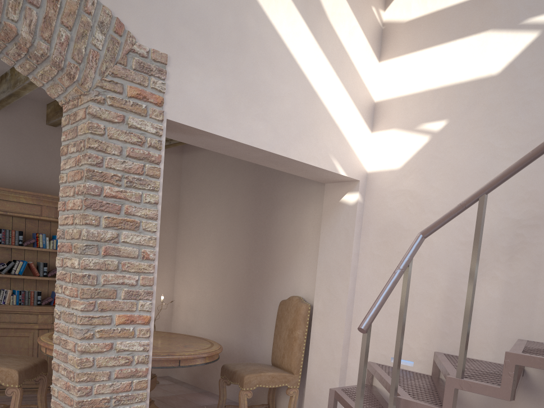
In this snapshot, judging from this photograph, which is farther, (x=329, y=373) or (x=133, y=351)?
(x=329, y=373)

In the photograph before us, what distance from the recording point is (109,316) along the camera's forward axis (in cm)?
283

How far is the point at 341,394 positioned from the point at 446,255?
1278 mm

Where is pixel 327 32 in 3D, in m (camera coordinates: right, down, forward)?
(0.41, -1.20, 4.12)

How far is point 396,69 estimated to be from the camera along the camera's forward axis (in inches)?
173

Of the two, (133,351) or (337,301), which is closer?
(133,351)

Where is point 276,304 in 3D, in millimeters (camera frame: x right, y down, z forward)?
(41, 974, 4975)

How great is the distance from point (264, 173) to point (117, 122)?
2.57 meters

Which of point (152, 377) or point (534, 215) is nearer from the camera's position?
point (534, 215)

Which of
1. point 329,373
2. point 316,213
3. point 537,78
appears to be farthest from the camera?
point 316,213

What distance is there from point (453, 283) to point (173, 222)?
12.6 feet

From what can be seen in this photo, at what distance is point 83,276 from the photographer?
2754 mm

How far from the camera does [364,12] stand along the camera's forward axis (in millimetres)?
4410

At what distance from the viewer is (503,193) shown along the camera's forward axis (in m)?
3.50

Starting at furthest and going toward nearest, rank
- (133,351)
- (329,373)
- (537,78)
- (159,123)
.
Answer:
(329,373), (537,78), (159,123), (133,351)

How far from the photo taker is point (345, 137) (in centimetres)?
424

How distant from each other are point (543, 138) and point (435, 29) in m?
1.26

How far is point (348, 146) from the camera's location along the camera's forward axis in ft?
14.0

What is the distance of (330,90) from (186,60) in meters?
1.26

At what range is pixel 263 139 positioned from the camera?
366cm

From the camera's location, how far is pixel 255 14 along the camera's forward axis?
12.0 ft

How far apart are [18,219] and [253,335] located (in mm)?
2603

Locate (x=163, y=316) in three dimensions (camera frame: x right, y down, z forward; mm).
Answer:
(-1364, 1379, 6290)
